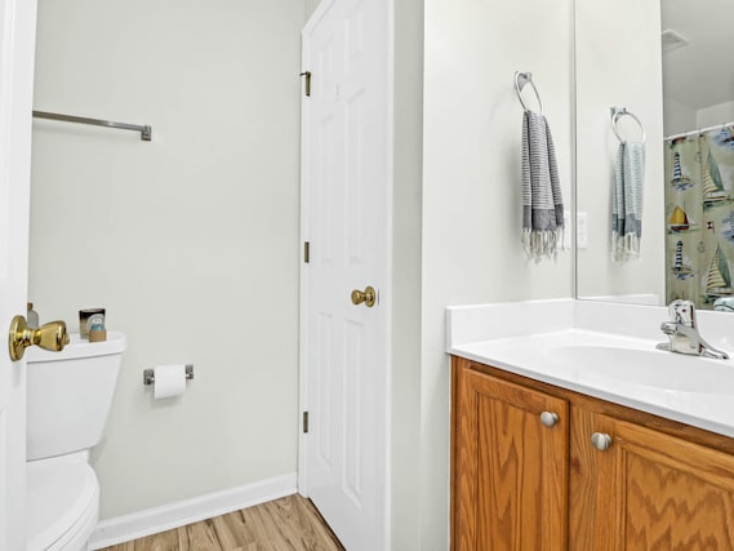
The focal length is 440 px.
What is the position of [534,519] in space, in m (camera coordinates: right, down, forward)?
(0.37, 0.53, 0.95)

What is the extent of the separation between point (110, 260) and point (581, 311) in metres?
1.67

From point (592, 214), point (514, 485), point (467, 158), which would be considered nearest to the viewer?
point (514, 485)

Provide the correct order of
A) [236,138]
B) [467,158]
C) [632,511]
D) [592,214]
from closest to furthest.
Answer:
1. [632,511]
2. [467,158]
3. [592,214]
4. [236,138]

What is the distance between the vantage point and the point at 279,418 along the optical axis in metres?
1.92

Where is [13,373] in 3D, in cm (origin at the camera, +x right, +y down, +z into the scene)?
(-49, 14, 60)

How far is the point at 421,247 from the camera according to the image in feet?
3.81

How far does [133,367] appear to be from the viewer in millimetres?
1623

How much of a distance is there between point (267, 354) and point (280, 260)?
412mm

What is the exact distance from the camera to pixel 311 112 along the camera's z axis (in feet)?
6.08

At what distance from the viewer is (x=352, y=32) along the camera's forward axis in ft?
5.05

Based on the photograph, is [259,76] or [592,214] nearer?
[592,214]

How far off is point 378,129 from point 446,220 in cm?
39

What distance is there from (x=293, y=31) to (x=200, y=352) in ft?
4.73

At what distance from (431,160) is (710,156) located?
739mm

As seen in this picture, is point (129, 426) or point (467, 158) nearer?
point (467, 158)

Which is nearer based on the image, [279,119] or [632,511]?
[632,511]

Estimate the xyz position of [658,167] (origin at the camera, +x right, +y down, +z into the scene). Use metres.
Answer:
(0.86, -0.32, 1.30)

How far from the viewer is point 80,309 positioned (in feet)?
5.00

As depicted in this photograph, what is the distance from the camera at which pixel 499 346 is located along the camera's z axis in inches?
47.1

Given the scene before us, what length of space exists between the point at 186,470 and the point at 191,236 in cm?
93

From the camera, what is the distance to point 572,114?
149 centimetres

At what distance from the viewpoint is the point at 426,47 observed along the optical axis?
1160mm
